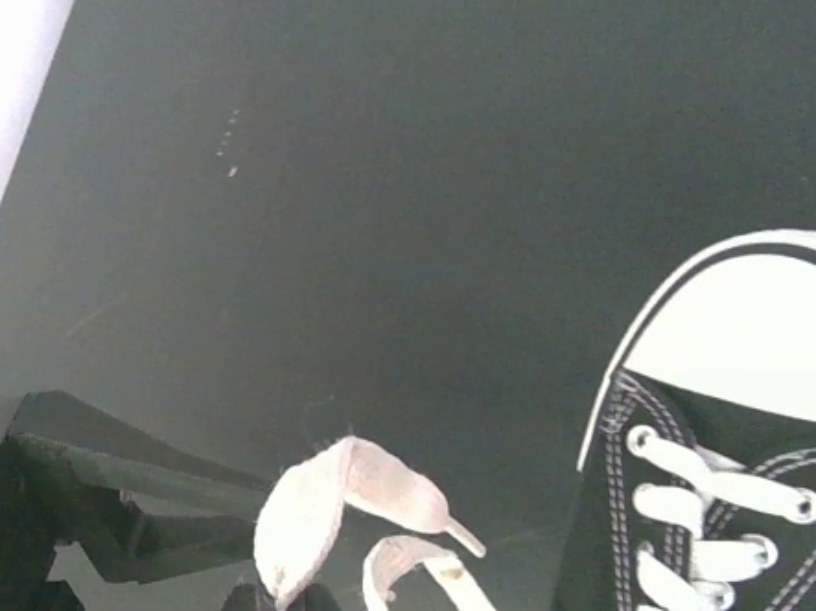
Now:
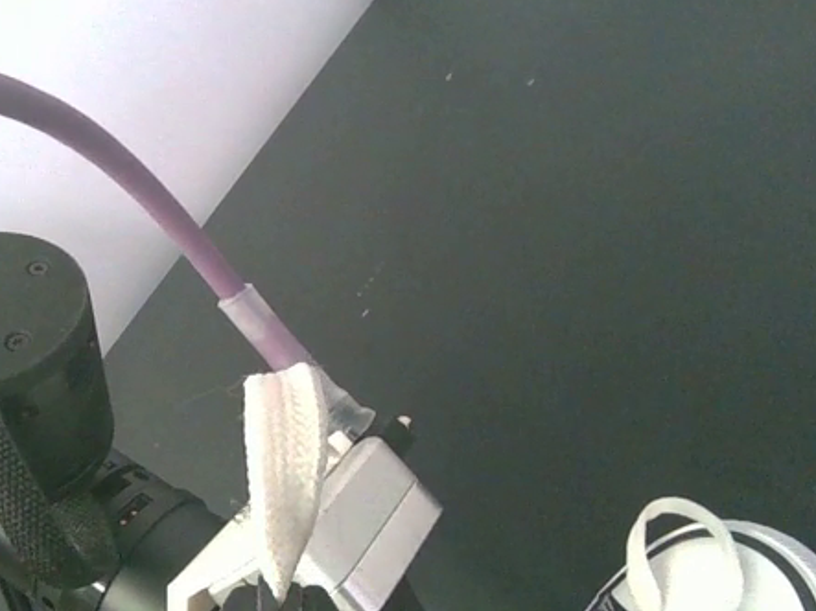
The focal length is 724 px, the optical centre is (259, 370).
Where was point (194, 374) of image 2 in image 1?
[62, 307]
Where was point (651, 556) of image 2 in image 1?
[652, 313]
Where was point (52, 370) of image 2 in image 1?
moved
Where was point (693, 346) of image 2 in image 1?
[616, 76]
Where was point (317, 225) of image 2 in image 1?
[149, 98]
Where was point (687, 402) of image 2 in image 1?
[629, 138]
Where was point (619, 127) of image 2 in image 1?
out of view
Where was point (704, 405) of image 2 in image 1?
[649, 135]
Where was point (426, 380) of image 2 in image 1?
[325, 219]
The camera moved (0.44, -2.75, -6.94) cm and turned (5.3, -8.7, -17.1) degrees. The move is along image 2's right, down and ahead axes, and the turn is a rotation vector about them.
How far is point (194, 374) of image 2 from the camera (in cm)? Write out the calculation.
In image 1: (62, 307)
Lens distortion: small
Corrected for the turn = (62, 307) rotated by (-5.3, 8.7, 17.1) degrees = (192, 337)
Shift in y = 337 - 374 = -37 px
Pixels from centre = 337 - 370 = -33 px
Depth = (focal length · move down - pixels from centre · move ahead) / shift = (724 · (-2.75) - (-33) · (-6.94)) / (-37) = (-1991 - 229.02) / (-37) = -2220.02 / (-37) = 60.0 cm
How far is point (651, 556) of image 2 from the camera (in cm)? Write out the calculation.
In image 1: (652, 313)
Lens distortion: small
Corrected for the turn = (652, 313) rotated by (-5.3, 8.7, 17.1) degrees = (798, 525)
Shift in x = 798 - 651 = 147 px
Pixels from centre = 798 - 259 = 539 px
Depth = (focal length · move right - pixels from centre · move ahead) / shift = (724 · 0.44 - 539 · (-6.94)) / 147 = (318.56 - (-3740.66)) / 147 = 4059.22 / 147 = 27.6 cm
